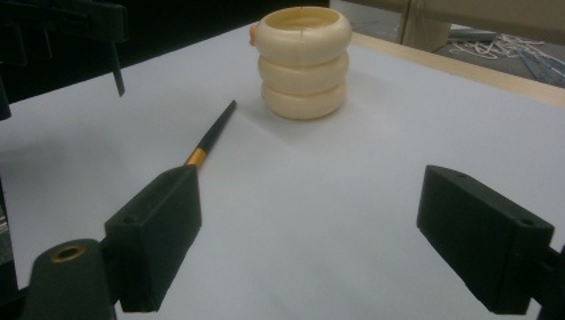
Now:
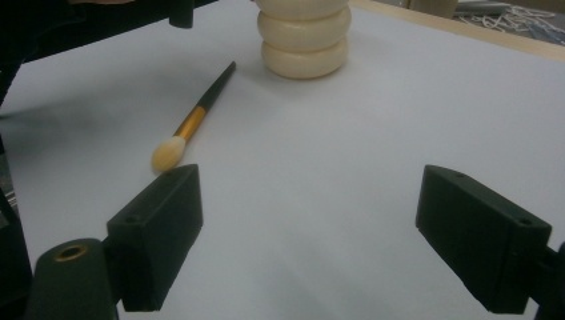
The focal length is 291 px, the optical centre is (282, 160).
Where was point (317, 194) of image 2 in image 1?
[318, 243]
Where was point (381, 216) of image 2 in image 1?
[382, 268]
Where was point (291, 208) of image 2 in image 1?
[291, 259]
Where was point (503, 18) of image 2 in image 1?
[494, 44]
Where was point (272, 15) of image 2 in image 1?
[272, 60]
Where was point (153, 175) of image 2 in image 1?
hidden
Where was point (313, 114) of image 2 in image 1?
[313, 156]
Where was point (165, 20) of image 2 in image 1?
[167, 55]
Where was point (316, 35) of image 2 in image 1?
[315, 79]
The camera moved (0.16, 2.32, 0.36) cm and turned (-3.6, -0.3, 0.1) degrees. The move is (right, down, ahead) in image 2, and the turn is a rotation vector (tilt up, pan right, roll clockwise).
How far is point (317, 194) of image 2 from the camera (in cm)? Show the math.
Match in image 1: (318, 243)
Lens distortion: small
Corrected for the turn = (318, 243) rotated by (3.6, 0.3, -0.1) degrees = (319, 224)
Shift in y = 224 − 194 = 30 px
Pixels from centre = 224 − 160 = 64 px
Depth = (focal length × move down − pixels from centre × move ahead) ÷ shift = (291 × 2.32 − 64 × 0.36) ÷ 30 = (675.12 − 23.04) ÷ 30 = 652.08 ÷ 30 = 21.7 cm
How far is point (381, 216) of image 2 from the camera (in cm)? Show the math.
Match in image 1: (382, 268)
Lens distortion: small
Corrected for the turn = (382, 268) rotated by (3.6, 0.3, -0.1) degrees = (382, 248)
Shift in y = 248 − 216 = 32 px
Pixels from centre = 248 − 160 = 88 px
Depth = (focal length × move down − pixels from centre × move ahead) ÷ shift = (291 × 2.32 − 88 × 0.36) ÷ 32 = (675.12 − 31.68) ÷ 32 = 643.44 ÷ 32 = 20.1 cm
